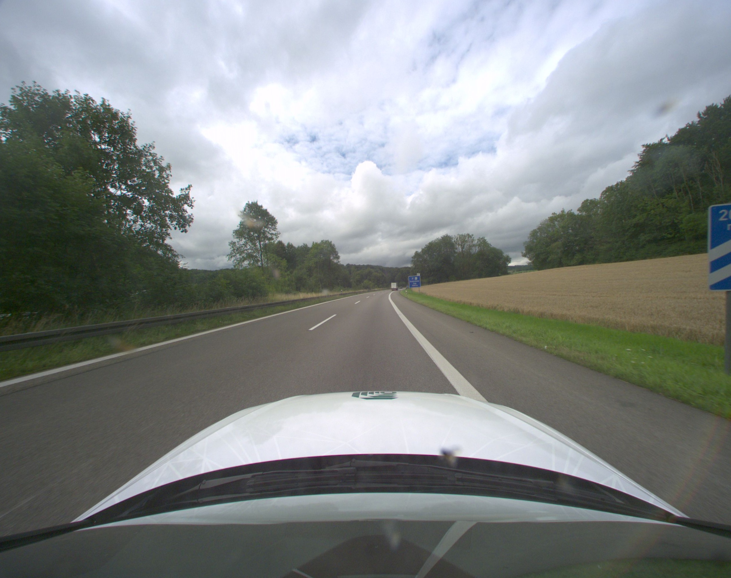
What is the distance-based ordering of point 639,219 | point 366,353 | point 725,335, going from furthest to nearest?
point 639,219 → point 725,335 → point 366,353

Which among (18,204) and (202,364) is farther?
(18,204)

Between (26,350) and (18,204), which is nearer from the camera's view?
(26,350)

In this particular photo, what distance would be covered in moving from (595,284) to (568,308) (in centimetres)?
1754

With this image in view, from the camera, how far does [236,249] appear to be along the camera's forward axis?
53.2 meters

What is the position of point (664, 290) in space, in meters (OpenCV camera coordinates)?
(19.38, 0.21, 18.02)

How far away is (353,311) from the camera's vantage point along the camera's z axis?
61.0 feet

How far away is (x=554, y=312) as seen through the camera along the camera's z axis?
53.7 ft

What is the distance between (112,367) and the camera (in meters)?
5.66

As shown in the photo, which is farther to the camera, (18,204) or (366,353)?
(18,204)

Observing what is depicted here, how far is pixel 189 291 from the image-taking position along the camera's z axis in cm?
1626

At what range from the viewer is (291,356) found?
6312mm

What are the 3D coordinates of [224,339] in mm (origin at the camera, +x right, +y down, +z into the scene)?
(-4691, 1643, 8791)

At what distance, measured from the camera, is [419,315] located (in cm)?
1553

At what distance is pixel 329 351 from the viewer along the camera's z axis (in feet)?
22.1

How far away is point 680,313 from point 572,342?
376 inches

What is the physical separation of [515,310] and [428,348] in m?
16.7

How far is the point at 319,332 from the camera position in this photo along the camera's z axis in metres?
9.76

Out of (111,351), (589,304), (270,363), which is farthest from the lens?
(589,304)

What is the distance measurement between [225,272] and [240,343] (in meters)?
13.6

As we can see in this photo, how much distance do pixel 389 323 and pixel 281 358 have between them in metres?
6.46

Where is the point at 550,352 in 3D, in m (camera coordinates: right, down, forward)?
(4.07, 1.45, 6.20)

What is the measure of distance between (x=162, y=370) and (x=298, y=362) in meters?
2.58
